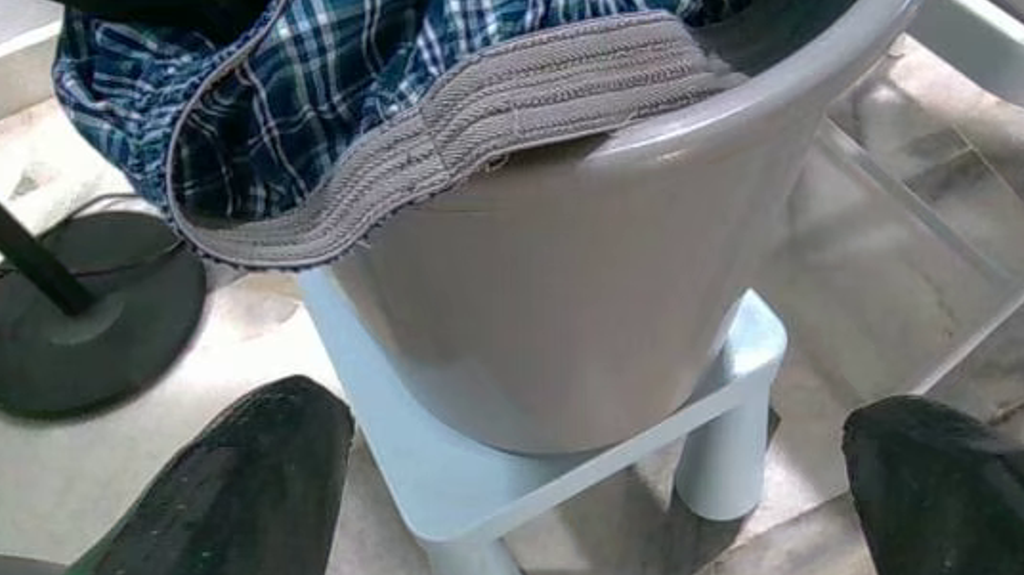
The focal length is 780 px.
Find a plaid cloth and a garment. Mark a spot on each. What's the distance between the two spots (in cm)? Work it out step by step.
Plaid cloth: pixel (350, 46), depth ≈ 22.9 cm
Garment: pixel (400, 69), depth ≈ 22.5 cm
Offset in the image plane ≈ 1.8 cm
Depth offset = 22.9 - 22.5 = 0.4 cm
Straight-line distance = √(offset in the image plane² + depth offset²) = √(1.8² + 0.4²) = 1.8 cm
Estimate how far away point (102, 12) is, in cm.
23.3
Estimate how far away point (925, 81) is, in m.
1.018
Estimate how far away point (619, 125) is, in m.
0.229
